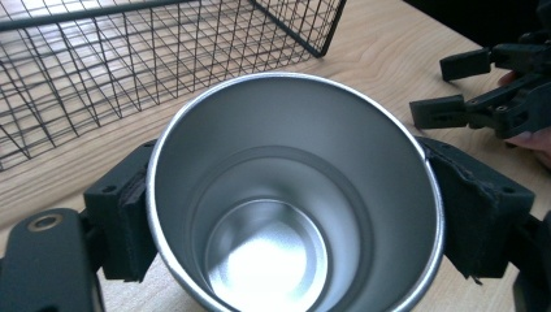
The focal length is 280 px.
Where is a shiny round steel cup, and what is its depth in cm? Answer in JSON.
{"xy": [296, 219], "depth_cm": 12.9}
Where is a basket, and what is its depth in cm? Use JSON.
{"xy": [81, 35], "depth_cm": 23.0}
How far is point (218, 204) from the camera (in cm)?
11.3
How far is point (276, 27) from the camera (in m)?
0.29
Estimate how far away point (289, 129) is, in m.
0.10
